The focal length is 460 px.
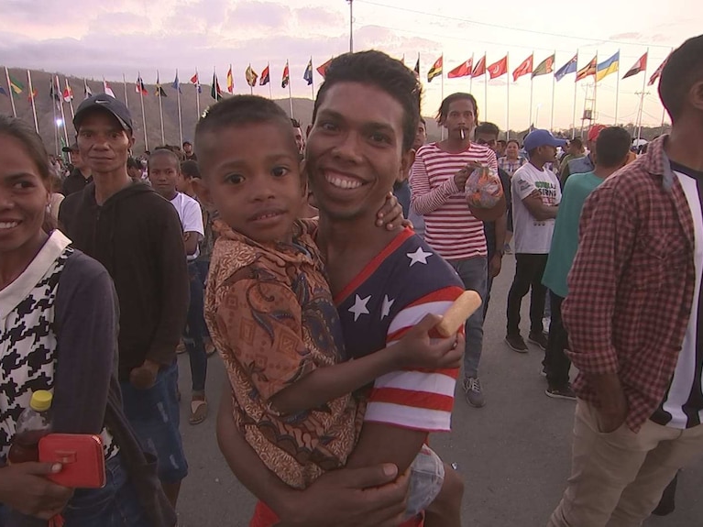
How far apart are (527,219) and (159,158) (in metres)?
3.65

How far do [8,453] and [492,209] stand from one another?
10.0 feet

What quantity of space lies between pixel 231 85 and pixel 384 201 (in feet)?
96.0

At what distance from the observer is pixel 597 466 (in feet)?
6.18

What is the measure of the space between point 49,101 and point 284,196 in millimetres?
78310

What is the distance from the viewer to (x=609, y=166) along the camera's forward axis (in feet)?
11.7

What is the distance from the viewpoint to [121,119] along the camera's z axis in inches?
98.3

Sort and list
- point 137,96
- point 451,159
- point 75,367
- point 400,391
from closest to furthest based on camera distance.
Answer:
point 400,391, point 75,367, point 451,159, point 137,96

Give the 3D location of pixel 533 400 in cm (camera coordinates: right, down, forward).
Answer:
(153, 115, 390)

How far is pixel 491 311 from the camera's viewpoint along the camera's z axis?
5.95m

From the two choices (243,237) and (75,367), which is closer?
(243,237)

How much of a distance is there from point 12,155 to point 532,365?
440 cm

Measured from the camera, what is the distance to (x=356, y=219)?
124 cm

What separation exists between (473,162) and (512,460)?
86.6 inches

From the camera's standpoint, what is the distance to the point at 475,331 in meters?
3.79

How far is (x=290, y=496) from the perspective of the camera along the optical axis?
3.50 ft

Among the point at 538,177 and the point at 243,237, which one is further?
the point at 538,177

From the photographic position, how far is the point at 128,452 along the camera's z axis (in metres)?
1.58

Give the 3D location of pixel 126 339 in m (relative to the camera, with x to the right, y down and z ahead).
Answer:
(-1.16, 0.39, 2.34)

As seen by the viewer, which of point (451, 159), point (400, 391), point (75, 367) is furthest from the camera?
point (451, 159)

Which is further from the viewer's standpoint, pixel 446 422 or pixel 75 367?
pixel 75 367

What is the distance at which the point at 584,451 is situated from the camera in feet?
6.43

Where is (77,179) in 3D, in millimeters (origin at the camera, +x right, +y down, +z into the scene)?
(-2736, -842, 4518)
